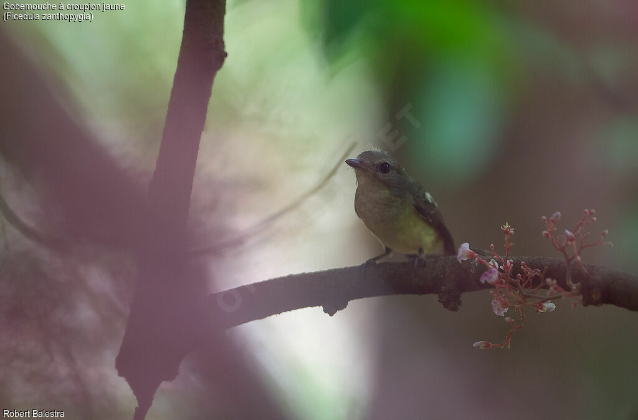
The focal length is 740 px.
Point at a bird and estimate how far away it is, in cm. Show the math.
Position in the image: (397, 209)
Endpoints: (356, 156), (445, 255)
Size in pixels = sqrt((445 - 356)^2 + (255 - 156)^2) = 133 px
Actual size: about 7.8 cm
Depth = focal length * actual size / size in pixels = 740 * 7.8 / 133 = 43.4 cm
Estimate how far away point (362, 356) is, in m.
0.47
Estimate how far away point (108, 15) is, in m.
0.42
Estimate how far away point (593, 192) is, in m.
0.48
